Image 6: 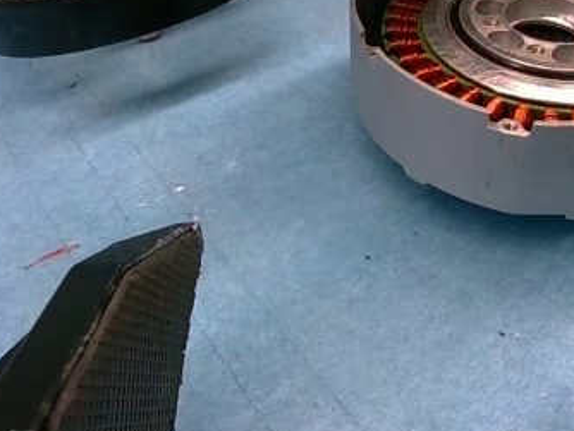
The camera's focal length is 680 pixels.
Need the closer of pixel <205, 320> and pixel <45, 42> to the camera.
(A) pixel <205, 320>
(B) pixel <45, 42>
A
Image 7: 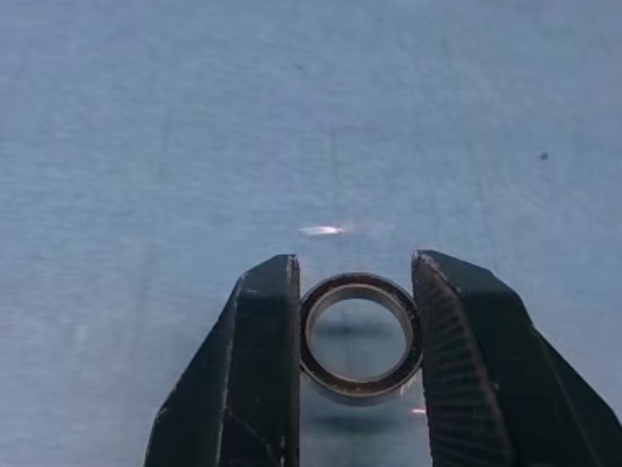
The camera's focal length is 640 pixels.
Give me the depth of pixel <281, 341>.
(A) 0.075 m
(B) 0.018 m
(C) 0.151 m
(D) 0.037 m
A
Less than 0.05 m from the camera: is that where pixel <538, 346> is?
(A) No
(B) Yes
A
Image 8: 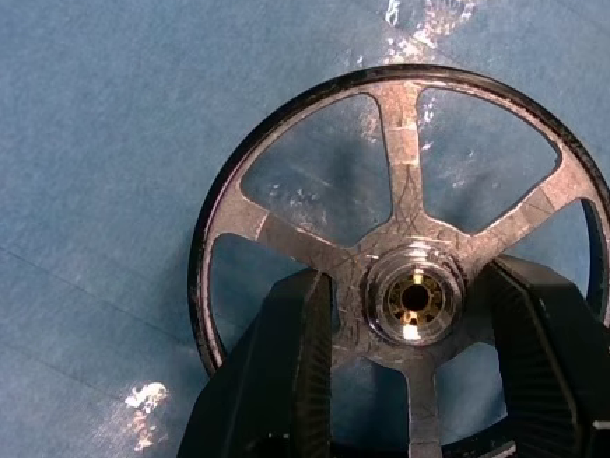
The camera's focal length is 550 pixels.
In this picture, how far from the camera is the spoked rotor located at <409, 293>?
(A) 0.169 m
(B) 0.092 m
B
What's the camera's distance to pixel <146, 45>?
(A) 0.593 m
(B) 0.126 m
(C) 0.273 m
B
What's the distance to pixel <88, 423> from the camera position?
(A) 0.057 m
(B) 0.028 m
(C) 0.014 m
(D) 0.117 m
D
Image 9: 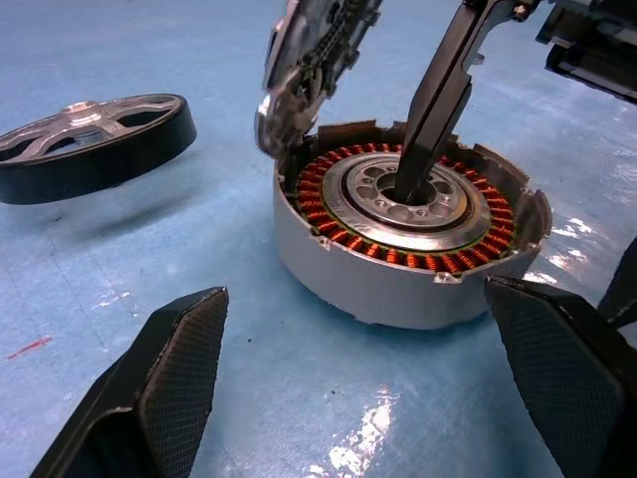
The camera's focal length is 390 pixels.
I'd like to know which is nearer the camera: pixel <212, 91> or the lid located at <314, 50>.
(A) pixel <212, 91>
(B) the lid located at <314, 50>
B
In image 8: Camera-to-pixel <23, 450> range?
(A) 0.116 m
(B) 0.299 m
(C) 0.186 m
A
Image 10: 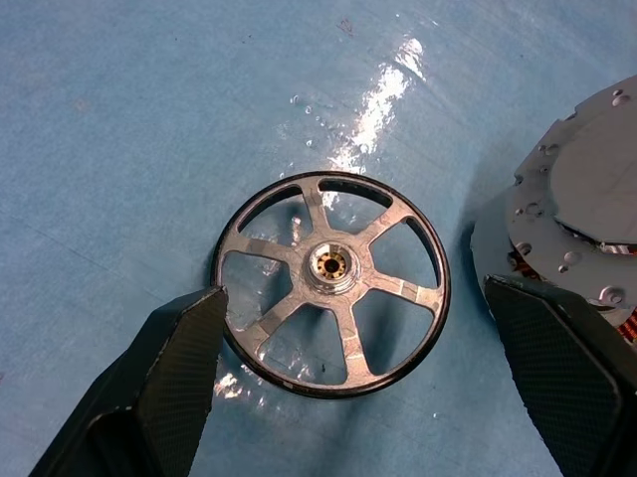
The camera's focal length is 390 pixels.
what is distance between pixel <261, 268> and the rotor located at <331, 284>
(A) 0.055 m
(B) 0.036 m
B
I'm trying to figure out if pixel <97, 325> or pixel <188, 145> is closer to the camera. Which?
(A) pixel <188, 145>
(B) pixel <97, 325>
B
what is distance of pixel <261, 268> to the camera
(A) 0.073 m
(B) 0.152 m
B
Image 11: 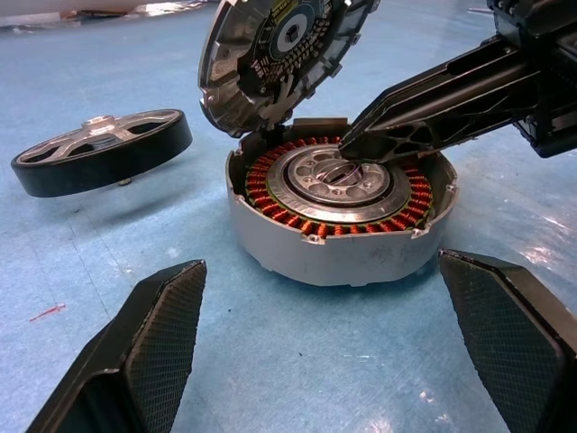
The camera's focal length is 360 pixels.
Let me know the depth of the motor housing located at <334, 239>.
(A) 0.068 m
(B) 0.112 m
B
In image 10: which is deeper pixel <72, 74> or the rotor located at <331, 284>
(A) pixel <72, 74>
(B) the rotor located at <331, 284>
A
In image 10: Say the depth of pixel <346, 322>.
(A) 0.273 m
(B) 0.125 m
B
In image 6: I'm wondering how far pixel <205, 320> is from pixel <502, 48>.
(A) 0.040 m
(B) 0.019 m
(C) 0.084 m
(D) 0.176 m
C
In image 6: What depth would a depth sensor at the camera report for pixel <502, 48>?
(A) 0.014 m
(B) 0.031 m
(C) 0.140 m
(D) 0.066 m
C
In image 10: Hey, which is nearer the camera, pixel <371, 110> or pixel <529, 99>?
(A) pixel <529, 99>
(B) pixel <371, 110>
B
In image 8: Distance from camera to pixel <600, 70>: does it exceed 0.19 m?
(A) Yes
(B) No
B
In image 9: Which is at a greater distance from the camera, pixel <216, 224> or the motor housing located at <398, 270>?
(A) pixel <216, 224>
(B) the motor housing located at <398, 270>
A
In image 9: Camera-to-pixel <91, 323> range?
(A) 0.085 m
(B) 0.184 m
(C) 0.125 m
C
